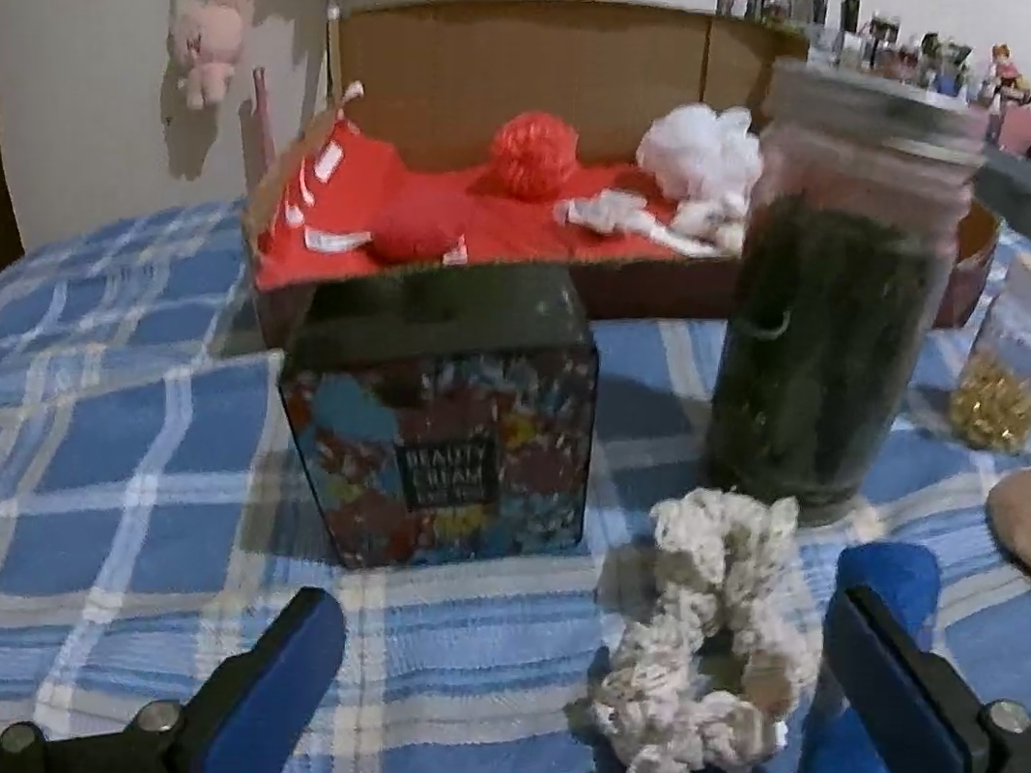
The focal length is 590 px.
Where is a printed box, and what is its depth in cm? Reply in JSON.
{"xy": [443, 430], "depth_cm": 12.7}
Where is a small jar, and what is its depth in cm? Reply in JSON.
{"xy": [1013, 372], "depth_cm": 19.0}
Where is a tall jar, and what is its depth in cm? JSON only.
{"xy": [834, 314], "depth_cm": 13.2}
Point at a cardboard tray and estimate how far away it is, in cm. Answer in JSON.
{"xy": [544, 43], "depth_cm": 37.5}
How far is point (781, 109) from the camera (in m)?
0.119
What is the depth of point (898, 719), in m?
0.074
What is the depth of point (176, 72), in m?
0.880
